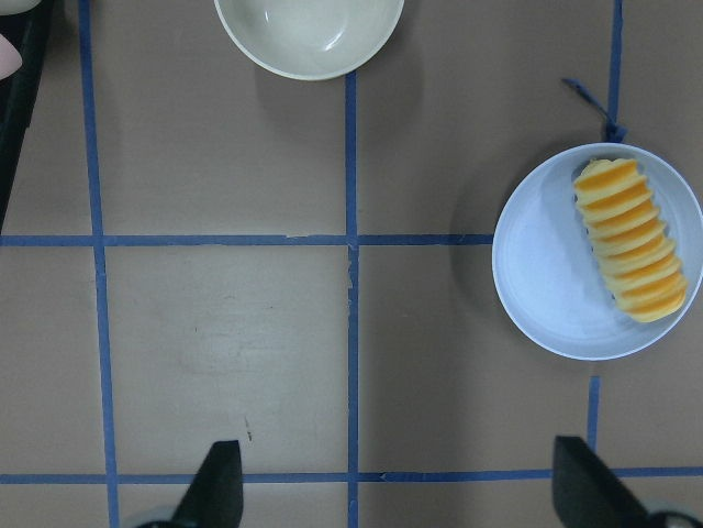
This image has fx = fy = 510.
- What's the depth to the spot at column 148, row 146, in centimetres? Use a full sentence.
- The range from the camera to the spot at column 148, row 146 is 47.6 centimetres.
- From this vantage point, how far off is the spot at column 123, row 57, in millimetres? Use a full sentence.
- The spot at column 123, row 57 lies at roughly 466 millimetres from the camera.
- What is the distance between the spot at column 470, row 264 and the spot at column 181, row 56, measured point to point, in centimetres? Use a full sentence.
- A string stretched from the spot at column 470, row 264 to the spot at column 181, row 56 would measure 33.2 centimetres.
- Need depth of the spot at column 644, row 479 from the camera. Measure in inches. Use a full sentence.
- The z-distance from the camera to the spot at column 644, row 479 is 20.6 inches.
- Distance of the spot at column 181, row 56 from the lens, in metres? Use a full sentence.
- The z-distance from the camera to the spot at column 181, row 56 is 0.466 metres.
